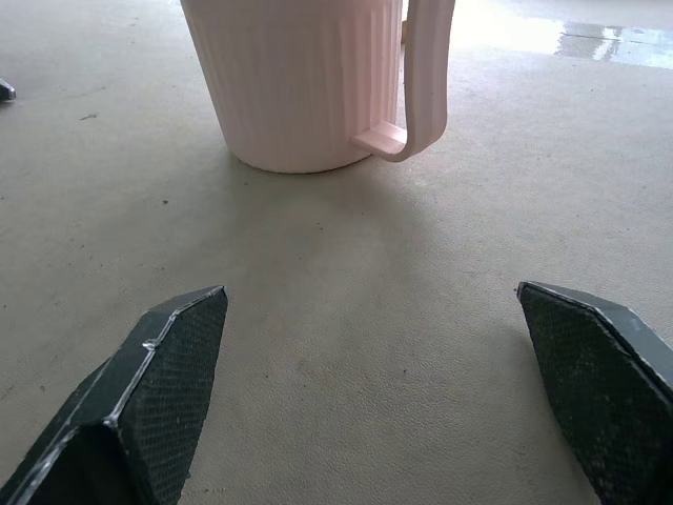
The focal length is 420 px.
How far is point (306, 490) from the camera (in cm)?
8.1
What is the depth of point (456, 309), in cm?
10.8
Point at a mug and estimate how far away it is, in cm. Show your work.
Location: (306, 85)
Edge pixels: (207, 86), (446, 86)
Apparent span = 446 - 207 = 239 px
True span ≈ 8.1 cm
Depth = focal length * true span / apparent span = 420 * 8.1 / 239 = 14.2 cm
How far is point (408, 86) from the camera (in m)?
0.122
